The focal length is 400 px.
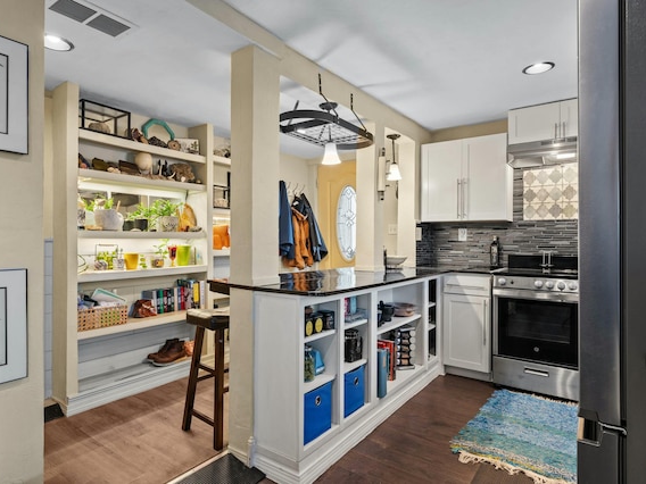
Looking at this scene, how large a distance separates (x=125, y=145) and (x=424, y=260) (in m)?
3.09

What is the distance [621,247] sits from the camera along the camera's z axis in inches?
26.9

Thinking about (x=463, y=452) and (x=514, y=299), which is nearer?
(x=463, y=452)

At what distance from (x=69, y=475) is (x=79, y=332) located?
111 cm

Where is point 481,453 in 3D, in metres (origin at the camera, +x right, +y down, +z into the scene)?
(0.90, 1.21, 2.31)

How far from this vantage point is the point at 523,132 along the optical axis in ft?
11.4

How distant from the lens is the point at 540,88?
316 centimetres

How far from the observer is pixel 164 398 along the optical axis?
3.08 meters

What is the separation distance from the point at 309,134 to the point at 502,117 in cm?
221

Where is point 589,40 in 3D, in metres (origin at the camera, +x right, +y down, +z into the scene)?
(0.46, -0.35, 0.71)

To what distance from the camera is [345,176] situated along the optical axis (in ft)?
17.4

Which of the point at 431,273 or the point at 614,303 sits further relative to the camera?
the point at 431,273

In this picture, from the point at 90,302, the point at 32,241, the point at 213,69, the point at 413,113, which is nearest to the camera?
the point at 32,241

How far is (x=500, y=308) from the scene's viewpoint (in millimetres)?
3359

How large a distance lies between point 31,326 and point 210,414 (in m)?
1.71

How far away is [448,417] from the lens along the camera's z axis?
2787 millimetres

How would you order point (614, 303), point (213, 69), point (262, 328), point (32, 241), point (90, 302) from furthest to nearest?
1. point (90, 302)
2. point (213, 69)
3. point (262, 328)
4. point (32, 241)
5. point (614, 303)

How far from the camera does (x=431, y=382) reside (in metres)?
3.48

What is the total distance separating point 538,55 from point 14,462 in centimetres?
332

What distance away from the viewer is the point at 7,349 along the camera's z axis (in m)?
1.25

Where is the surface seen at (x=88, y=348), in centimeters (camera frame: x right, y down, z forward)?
(-188, 85, 317)

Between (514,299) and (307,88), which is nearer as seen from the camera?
(307,88)

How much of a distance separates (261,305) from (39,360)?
1039 mm
